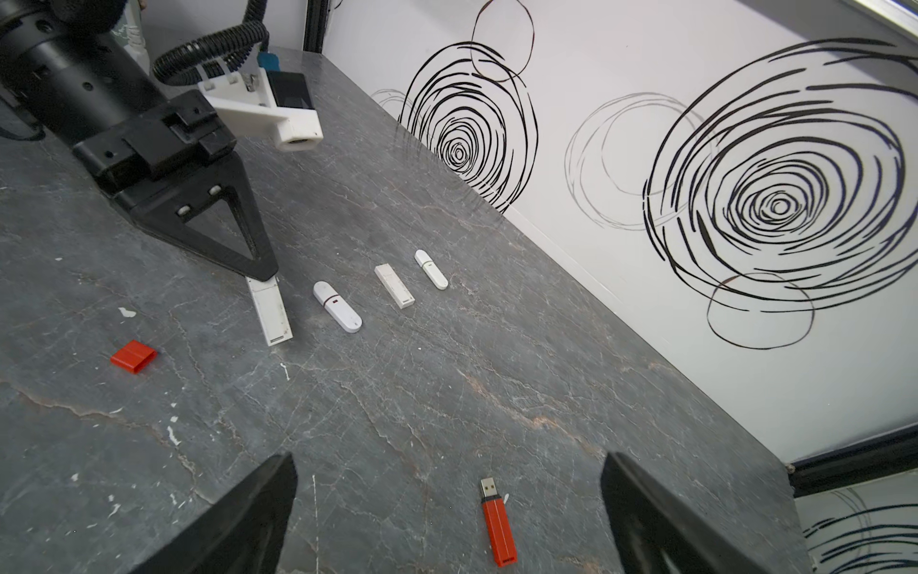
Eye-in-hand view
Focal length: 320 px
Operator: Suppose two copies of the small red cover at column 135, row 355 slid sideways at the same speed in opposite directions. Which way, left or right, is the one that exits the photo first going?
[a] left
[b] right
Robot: a
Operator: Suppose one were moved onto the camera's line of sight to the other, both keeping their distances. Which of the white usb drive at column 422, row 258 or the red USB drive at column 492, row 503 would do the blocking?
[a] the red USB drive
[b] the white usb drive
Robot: a
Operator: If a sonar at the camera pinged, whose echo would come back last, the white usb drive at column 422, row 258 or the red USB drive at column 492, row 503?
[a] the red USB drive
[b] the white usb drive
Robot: b
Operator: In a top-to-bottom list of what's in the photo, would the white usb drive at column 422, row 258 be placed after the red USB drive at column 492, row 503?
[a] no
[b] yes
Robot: a
